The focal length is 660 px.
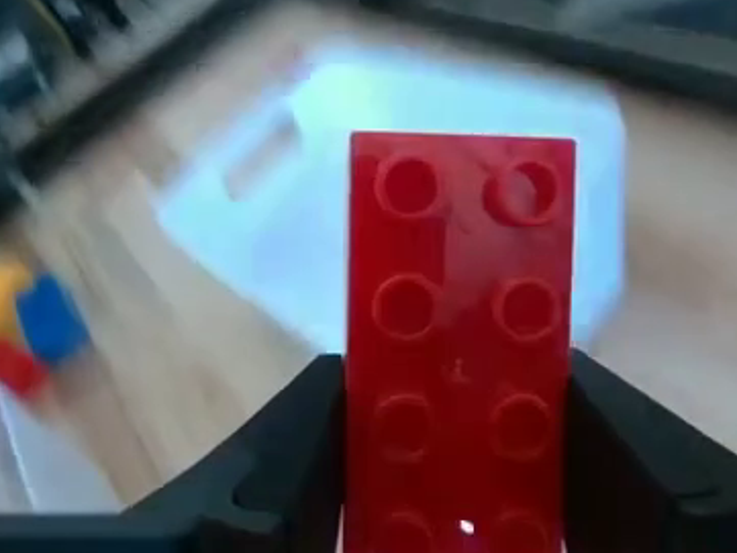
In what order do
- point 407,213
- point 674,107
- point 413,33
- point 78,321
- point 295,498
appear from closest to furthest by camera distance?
point 295,498 < point 407,213 < point 674,107 < point 78,321 < point 413,33

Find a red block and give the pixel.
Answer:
(462,341)

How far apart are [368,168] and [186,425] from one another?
0.288m

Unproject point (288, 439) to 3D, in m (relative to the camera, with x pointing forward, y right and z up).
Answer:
(0.073, -0.009, -0.018)

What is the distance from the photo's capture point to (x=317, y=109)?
14.60 inches

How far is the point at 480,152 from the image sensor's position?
0.294 ft

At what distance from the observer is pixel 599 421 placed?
80 mm

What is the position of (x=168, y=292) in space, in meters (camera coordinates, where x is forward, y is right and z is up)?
(0.425, -0.129, -0.011)

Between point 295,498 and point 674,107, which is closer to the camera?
point 295,498

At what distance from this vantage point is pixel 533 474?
8.9 centimetres

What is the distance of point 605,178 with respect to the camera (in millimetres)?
236

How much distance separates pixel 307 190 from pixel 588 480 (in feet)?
1.064

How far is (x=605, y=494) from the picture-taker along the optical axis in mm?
72

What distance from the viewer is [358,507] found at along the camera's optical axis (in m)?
0.091

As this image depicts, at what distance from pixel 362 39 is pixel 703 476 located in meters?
0.524

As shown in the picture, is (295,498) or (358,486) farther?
(358,486)

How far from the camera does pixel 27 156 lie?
61.5cm

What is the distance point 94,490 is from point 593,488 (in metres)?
0.324
